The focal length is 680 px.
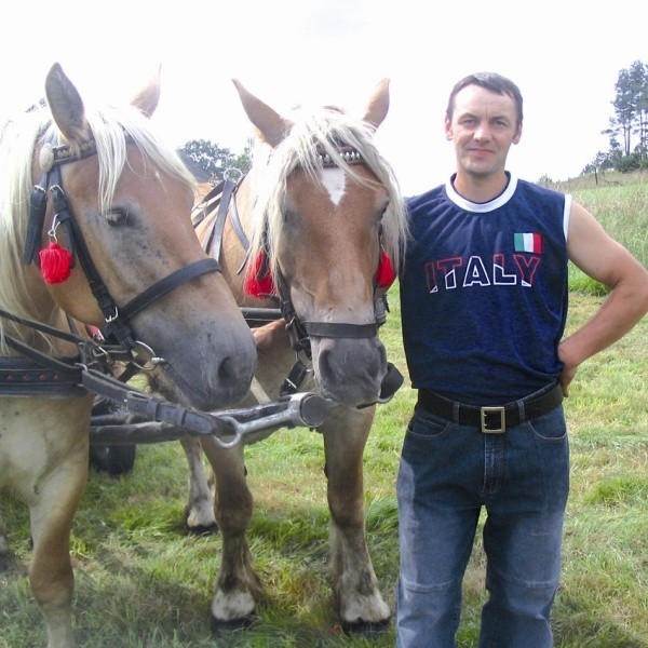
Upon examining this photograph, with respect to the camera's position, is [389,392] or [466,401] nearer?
[466,401]

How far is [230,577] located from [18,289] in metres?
1.65

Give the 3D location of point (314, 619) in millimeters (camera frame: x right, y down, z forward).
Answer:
(-41, 1322, 3043)

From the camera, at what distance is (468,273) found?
2080 millimetres

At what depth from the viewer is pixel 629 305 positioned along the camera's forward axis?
6.78 feet

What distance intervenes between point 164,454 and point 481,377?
345cm

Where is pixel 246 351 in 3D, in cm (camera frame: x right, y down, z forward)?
(-22, 8, 192)

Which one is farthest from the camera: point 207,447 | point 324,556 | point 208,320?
point 324,556

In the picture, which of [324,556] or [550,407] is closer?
[550,407]

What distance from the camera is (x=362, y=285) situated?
206 cm

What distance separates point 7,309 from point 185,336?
0.68m

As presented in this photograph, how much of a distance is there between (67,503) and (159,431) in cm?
41

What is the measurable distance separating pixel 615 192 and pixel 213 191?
40.5 feet

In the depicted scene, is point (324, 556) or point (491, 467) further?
point (324, 556)

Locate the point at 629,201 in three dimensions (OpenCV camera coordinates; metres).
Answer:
(5.48, -2.20, 12.21)

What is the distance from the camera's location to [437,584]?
84.7 inches

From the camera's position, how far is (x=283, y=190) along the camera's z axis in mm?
2152

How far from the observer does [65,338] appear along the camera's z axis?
228 cm

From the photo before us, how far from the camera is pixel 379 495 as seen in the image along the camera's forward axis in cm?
418

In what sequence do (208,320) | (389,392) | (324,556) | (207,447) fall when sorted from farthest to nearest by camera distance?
(324,556) → (207,447) → (389,392) → (208,320)

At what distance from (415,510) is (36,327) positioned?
1371mm

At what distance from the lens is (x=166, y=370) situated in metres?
1.98

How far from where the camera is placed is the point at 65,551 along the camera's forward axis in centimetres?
260
